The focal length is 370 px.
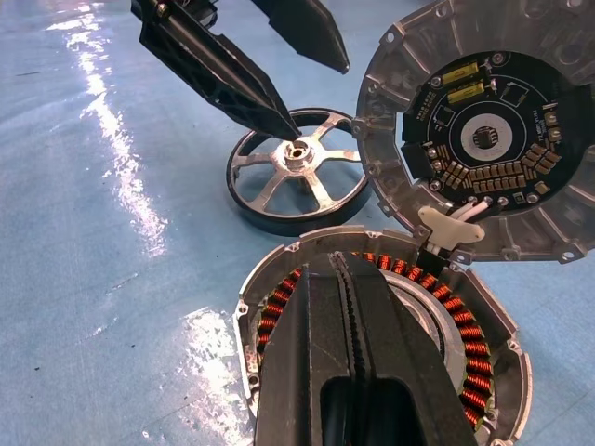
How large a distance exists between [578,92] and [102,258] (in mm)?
202

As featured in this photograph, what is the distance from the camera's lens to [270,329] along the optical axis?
129 millimetres

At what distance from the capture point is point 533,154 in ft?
0.374

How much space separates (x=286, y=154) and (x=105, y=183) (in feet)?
0.385

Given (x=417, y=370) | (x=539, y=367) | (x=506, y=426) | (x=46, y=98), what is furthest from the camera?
(x=46, y=98)

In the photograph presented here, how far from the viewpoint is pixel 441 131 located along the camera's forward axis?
0.421 ft

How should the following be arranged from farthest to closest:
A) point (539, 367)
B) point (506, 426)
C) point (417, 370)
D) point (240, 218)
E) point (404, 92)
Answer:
point (240, 218) > point (539, 367) > point (404, 92) > point (506, 426) > point (417, 370)

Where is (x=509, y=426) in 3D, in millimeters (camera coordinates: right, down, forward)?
(62, 58, 104)

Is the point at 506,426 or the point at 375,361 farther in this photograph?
the point at 506,426

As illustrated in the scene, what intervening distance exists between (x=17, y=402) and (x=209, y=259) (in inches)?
3.65

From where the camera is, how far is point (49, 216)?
0.207 m

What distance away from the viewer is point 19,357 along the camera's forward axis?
5.74 inches

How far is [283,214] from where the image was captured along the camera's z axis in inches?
8.31

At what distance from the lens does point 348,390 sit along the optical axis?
6.2 centimetres

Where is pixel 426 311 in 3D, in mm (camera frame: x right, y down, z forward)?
(48, 32, 132)

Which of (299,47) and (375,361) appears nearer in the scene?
(375,361)

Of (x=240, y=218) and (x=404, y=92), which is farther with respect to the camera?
(x=240, y=218)

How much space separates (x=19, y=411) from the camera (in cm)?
13.1

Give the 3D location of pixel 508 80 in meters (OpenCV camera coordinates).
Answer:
(0.064, -0.043, 0.109)

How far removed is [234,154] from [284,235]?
64mm

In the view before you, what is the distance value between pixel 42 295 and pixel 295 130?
141mm

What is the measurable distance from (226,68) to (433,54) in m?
0.087

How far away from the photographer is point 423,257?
15.1 cm
